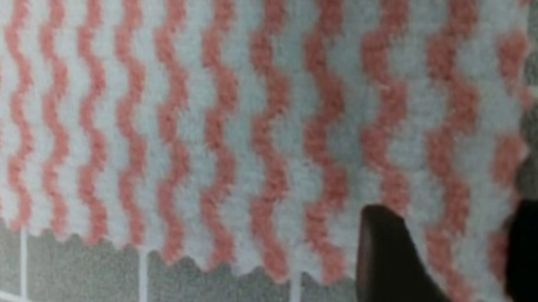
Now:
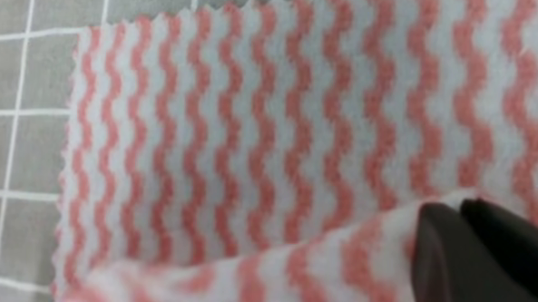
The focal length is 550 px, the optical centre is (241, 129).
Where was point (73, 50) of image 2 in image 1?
out of view
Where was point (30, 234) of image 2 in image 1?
out of view
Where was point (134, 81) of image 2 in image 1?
out of view
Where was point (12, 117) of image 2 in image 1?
out of view
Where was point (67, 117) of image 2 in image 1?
out of view
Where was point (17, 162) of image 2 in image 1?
out of view
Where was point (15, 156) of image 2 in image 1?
out of view
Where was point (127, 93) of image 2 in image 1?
out of view
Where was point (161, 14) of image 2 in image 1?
out of view
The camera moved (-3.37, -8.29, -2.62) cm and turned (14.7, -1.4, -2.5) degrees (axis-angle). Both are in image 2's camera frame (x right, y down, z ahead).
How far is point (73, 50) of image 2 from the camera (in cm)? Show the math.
Same point in image 1: out of view, so can't triangulate
Depth by eye ≈ 25.6 cm
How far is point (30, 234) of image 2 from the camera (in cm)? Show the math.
Same point in image 1: out of view, so can't triangulate
Depth by eye ≈ 25.0 cm
